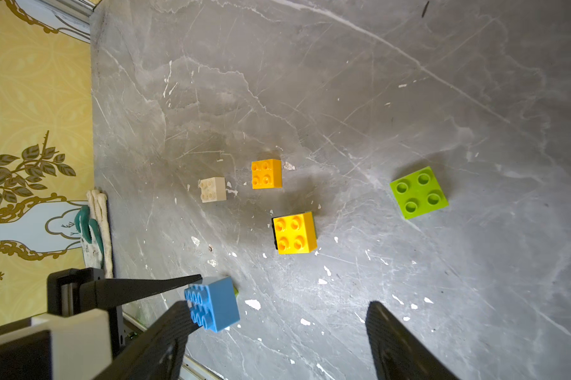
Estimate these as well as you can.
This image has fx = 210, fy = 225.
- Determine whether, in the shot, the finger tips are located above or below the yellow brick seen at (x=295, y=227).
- Below.
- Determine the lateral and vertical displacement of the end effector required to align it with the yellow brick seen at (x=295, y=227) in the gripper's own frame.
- Right: 1.8 cm, then down: 2.4 cm.
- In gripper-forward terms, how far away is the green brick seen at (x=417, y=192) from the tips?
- About 9.4 cm.
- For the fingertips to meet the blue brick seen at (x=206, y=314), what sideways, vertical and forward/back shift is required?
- Left: 5.4 cm, then down: 6.8 cm, then forward: 4.7 cm.
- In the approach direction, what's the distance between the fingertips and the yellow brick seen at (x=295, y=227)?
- About 9.4 cm.
